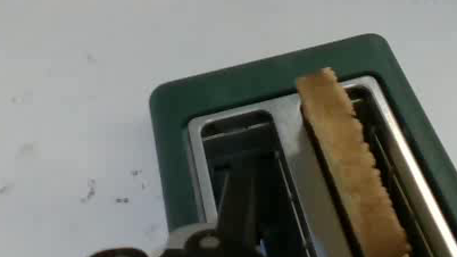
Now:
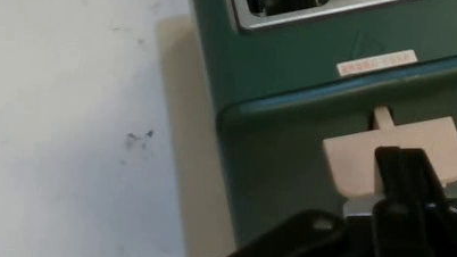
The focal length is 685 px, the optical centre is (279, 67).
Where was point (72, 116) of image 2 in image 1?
out of view
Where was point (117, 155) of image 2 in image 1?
out of view
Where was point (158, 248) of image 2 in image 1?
out of view
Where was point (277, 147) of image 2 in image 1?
out of view
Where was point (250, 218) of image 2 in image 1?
out of view
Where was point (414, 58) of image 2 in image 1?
out of view
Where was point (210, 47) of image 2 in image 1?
out of view
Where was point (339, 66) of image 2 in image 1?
out of view
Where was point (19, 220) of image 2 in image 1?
out of view
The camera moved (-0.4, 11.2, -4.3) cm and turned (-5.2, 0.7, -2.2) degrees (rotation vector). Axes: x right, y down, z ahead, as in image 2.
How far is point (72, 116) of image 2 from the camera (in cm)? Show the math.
Same point in image 1: out of view, so can't triangulate
Depth by eye ≈ 46.4 cm
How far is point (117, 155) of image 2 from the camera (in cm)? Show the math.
Same point in image 1: out of view, so can't triangulate
Depth by eye ≈ 44.2 cm
